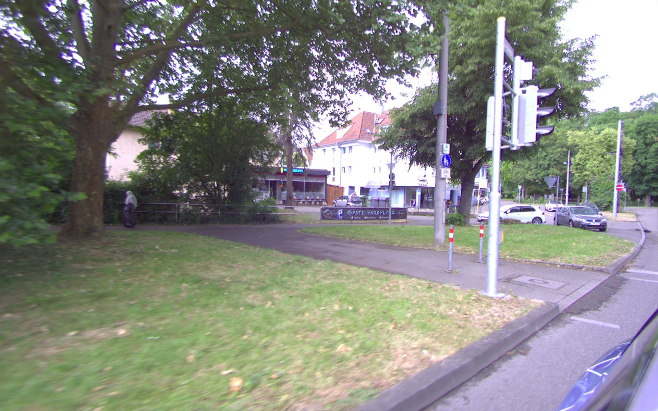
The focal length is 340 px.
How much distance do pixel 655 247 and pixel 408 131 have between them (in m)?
11.7

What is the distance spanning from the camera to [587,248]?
32.5ft

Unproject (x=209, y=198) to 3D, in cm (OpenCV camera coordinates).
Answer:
(-614, -18, 1812)

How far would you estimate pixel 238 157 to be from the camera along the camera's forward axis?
18.5 metres

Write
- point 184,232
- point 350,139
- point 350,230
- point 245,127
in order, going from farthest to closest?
1. point 350,139
2. point 245,127
3. point 350,230
4. point 184,232

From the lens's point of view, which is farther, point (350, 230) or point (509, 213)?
point (509, 213)

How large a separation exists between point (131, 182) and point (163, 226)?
11.6 feet

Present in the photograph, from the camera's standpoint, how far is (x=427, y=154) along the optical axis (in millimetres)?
19296

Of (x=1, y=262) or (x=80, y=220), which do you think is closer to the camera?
(x=1, y=262)

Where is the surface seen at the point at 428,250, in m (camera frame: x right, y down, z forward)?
(2.96, 1.36, 9.72)

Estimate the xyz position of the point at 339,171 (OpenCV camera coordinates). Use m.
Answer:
(2.22, -4.43, 51.19)

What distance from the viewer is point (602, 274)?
7184mm

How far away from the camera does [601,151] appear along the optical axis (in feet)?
152

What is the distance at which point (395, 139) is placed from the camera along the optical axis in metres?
20.1

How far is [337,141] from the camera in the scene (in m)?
50.6

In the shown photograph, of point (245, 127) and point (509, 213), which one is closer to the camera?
point (245, 127)

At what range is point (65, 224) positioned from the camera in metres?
9.19

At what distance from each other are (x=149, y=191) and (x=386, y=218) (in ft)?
48.5

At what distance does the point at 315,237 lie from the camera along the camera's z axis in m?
12.6

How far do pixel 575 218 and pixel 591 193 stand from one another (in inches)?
1398

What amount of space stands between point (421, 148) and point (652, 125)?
67.2 meters

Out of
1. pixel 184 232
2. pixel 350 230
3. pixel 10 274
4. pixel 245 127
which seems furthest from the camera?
pixel 245 127

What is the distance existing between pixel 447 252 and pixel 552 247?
10.3 ft
